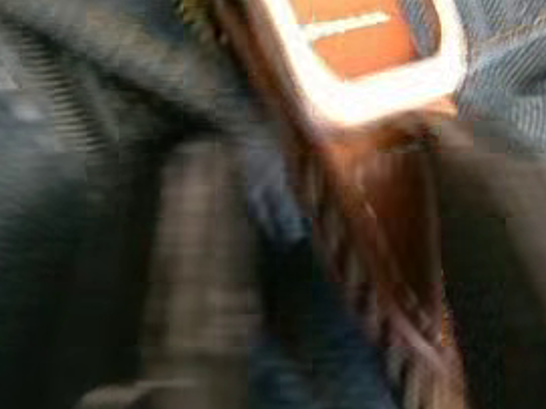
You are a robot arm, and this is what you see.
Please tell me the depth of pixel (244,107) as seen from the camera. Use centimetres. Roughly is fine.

9 centimetres

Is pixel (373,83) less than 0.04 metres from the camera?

No

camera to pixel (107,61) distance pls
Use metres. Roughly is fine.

0.10 metres

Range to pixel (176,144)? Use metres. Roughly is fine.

0.10 metres

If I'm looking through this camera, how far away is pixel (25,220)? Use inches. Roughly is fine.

4 inches

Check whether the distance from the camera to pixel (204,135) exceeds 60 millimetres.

Yes

